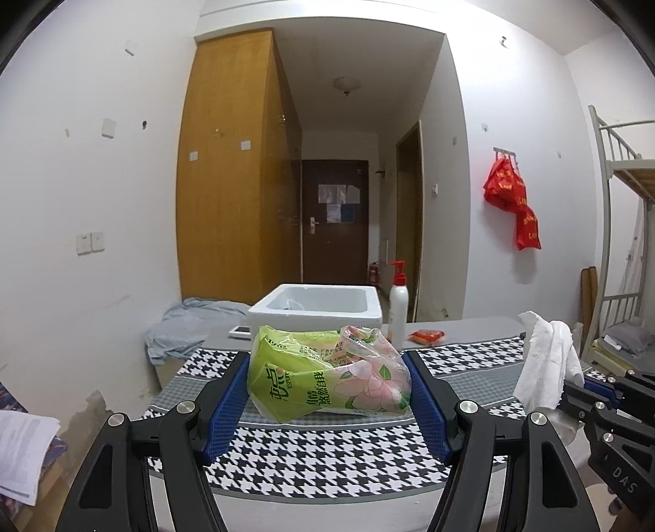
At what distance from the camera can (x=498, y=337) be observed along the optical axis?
0.581m

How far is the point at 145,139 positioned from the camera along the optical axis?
1056 mm

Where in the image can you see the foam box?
[316, 307]

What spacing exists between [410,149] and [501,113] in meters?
1.292

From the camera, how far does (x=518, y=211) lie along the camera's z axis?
1321mm

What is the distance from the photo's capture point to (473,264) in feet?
4.764

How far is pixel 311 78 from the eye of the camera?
2187 mm

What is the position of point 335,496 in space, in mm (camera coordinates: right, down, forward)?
(9, 248, 199)

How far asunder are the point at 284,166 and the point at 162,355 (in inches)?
78.28

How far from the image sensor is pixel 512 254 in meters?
1.439

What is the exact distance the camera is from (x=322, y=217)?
13.264 feet

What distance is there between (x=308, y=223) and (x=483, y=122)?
10.044 ft

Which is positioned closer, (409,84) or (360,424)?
(360,424)

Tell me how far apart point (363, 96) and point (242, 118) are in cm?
184.0

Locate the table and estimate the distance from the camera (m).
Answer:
(324,453), 0.270 m

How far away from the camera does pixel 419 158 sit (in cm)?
219.1

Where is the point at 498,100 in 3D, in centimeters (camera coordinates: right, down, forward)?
(120.3, -120.6, 127.5)

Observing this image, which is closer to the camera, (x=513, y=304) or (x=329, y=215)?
(x=513, y=304)

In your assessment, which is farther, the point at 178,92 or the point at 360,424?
the point at 178,92
